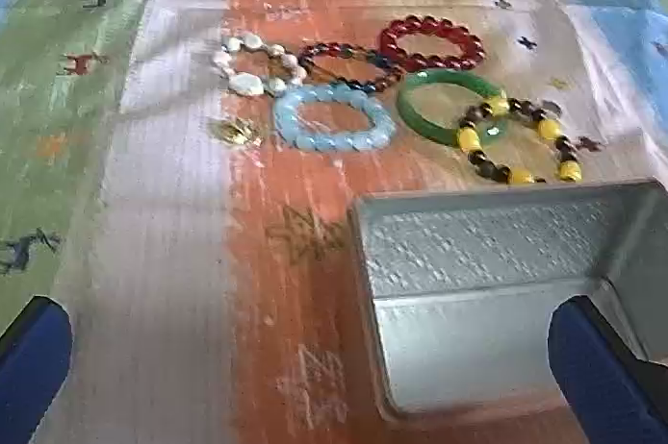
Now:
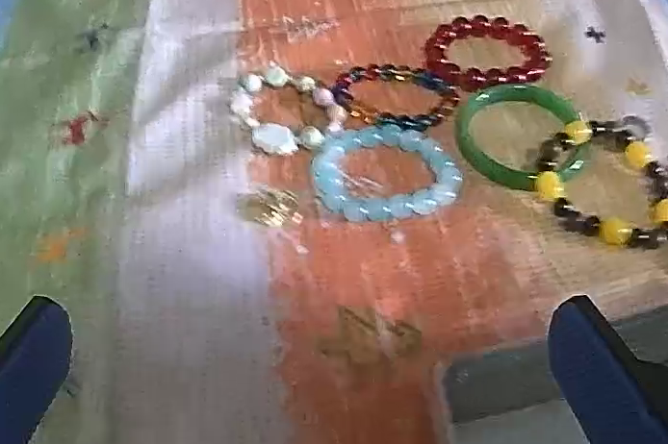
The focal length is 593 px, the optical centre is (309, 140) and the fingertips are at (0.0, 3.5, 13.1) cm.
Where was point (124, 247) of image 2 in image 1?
[112, 149]
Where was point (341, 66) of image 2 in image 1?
[307, 42]
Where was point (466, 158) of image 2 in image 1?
[402, 117]
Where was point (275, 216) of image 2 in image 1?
[239, 137]
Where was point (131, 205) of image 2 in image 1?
[122, 119]
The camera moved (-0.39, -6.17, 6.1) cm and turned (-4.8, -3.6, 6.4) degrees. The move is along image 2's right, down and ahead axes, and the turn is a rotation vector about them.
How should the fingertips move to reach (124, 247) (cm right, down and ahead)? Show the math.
Match in image 1: (112, 149)
Lens distortion: small
With the camera's turn undone = (112, 149) rotated by (4.8, 3.6, -6.4) degrees = (152, 119)
Parallax in y = 119 - 247 = -128 px
Pixels from centre = 119 - 140 = -21 px
Depth = (focal length * move down - pixels from centre * move ahead) / parallax = (593 * (-6.17) - (-21) * 6.1) / (-128) = (-3658.81 - (-128.1)) / (-128) = -3530.71 / (-128) = 27.6 cm
Right of the camera ~ -9.0 cm
Down from the camera ~ 5.2 cm
Offset = (right, down, depth) - fingertips = (-9.0, 5.2, 27.6) - (0.0, 3.5, 13.1) = (-9.0, 1.7, 14.5) cm
Would closing now pinch that exact spot? no
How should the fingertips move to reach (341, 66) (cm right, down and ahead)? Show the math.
Match in image 1: (307, 42)
Lens distortion: small
With the camera's turn undone = (307, 42) rotated by (4.8, 3.6, -6.4) degrees = (331, -11)
Parallax in y = -11 - 66 = -77 px
Pixels from centre = -11 - 140 = -151 px
Depth = (focal length * move down - pixels from centre * move ahead) / parallax = (593 * (-6.17) - (-151) * 6.1) / (-77) = (-3658.81 - (-921.1)) / (-77) = -2737.71 / (-77) = 35.6 cm
Right of the camera = (x - centre x) * depth / focal length = (341 - 309) * 35.6 / 593 = 1.9 cm
Down from the camera = (y - centre y) * depth / focal length = (66 - 140) * 35.6 / 593 = -4.4 cm
Offset = (right, down, depth) - fingertips = (1.9, -4.4, 35.6) - (0.0, 3.5, 13.1) = (1.9, -7.9, 22.5) cm
Would closing now pinch that exact spot? no
